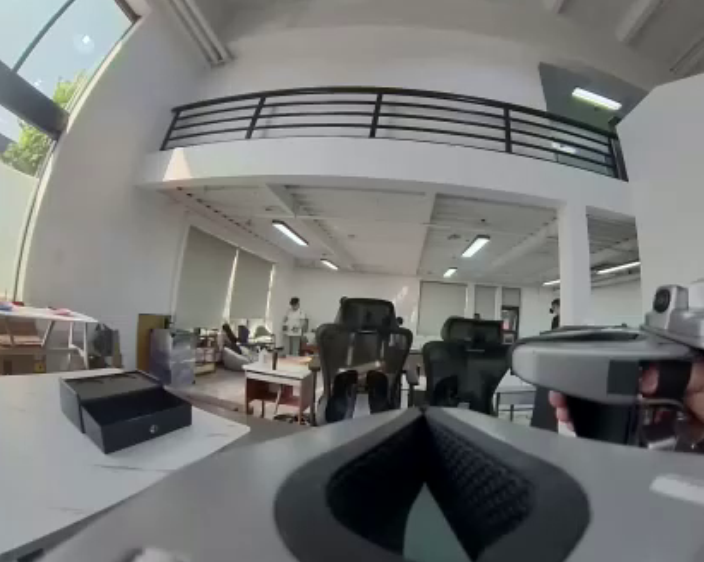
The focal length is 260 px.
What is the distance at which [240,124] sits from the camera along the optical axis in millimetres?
3150

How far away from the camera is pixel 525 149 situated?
239.1cm

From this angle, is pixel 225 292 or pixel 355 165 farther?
pixel 225 292

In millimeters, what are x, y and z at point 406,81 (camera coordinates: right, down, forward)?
(572, -2617, 2840)

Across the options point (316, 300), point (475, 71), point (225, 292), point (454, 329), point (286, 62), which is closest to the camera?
point (454, 329)

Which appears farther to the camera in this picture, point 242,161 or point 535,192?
point 242,161

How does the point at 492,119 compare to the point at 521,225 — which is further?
the point at 521,225

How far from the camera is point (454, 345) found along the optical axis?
1.278 metres

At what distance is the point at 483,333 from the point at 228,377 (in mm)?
4655

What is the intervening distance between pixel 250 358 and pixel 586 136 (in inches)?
281.52

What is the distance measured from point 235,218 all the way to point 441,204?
12.806ft

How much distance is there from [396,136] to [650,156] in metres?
3.058

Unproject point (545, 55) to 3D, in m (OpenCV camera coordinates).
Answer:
(2.710, -3.599, 2.468)

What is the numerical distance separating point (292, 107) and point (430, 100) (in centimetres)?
174.3

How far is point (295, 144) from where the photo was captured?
104.66 inches

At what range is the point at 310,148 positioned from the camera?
8.589 feet

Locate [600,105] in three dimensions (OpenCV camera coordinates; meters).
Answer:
(4.868, -3.832, 3.125)

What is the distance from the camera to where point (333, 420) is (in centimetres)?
137.2

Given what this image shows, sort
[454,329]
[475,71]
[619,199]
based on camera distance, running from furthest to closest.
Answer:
[475,71] → [619,199] → [454,329]

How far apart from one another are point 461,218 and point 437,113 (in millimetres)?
1589

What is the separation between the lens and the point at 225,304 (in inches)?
228.22

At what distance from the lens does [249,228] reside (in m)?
5.608

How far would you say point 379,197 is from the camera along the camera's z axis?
10.893 ft
